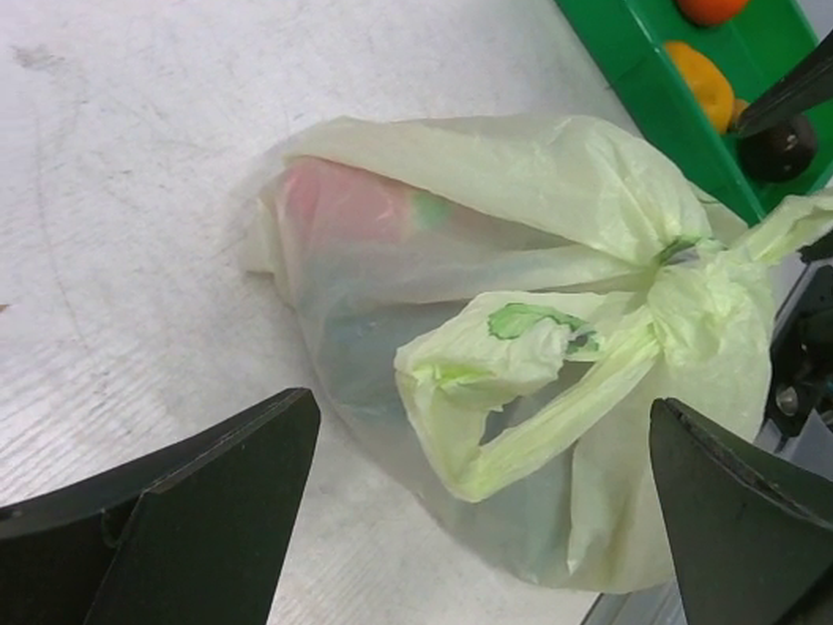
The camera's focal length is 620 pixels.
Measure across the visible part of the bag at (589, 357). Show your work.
Physical span ≈ 23.8 cm
Edges: (274, 277), (762, 401)
Apparent span = √((762 − 274)² + (401 − 277)²) = 504 px
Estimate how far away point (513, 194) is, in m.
0.252
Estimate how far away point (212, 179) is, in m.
0.335
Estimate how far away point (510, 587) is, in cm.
37.8
